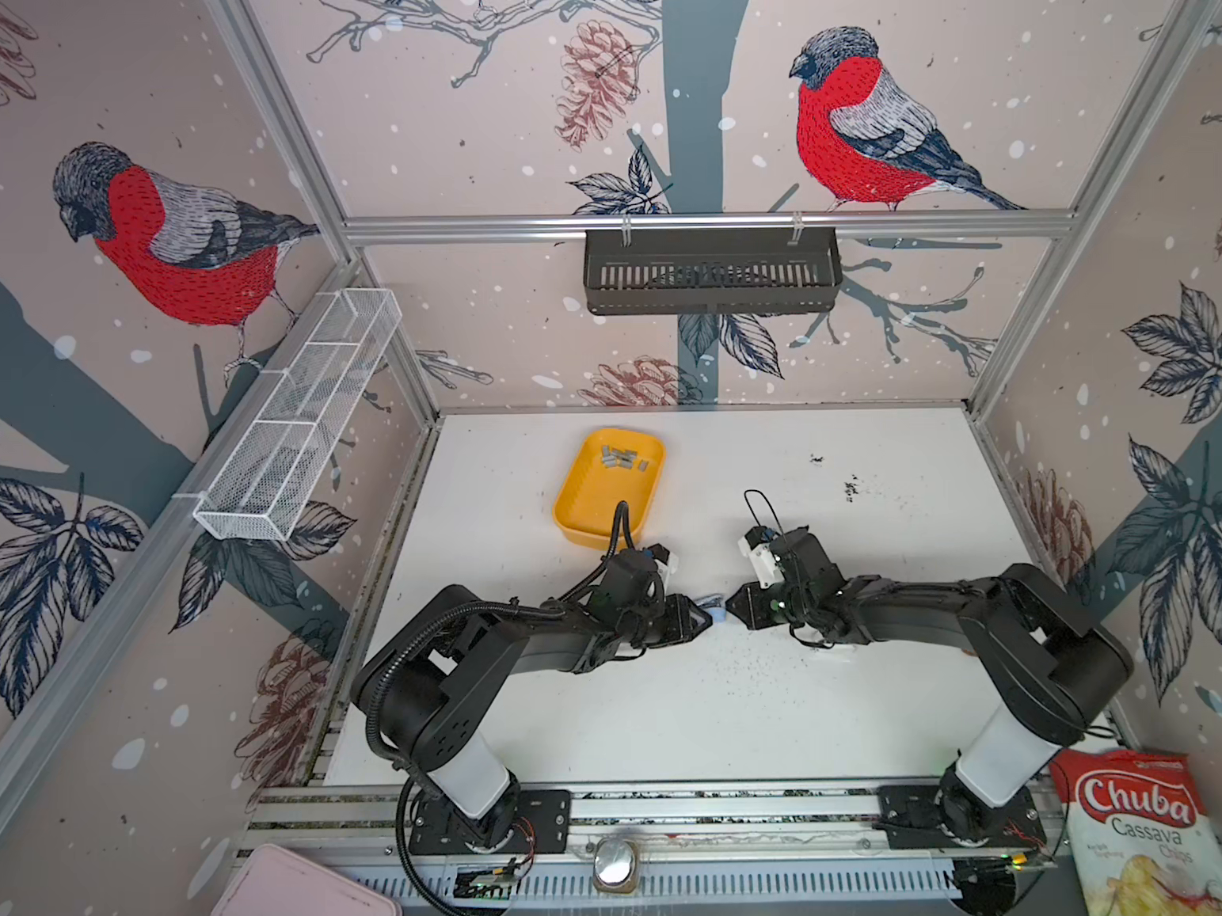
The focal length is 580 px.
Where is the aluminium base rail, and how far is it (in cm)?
(863, 841), 73.2 cm
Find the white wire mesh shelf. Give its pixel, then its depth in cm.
(296, 408), 80.1 cm
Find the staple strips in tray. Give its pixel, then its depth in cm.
(611, 457), 114.7 cm
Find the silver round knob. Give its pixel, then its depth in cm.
(613, 854), 63.3 cm
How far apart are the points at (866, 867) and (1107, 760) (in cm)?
35.8
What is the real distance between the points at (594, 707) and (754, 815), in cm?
26.3
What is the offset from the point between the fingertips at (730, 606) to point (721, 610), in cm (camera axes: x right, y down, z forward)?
-1.6, 0.4, -0.8
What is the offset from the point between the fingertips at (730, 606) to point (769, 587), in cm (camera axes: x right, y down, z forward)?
4.9, -4.9, -8.0
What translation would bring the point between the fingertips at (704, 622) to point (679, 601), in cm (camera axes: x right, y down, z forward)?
-4.0, -5.5, -8.6
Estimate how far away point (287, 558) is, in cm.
84.3
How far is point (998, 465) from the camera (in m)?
1.19
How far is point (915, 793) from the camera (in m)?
0.76
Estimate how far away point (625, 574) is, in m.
0.73
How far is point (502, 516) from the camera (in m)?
1.07
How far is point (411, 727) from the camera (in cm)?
45.0
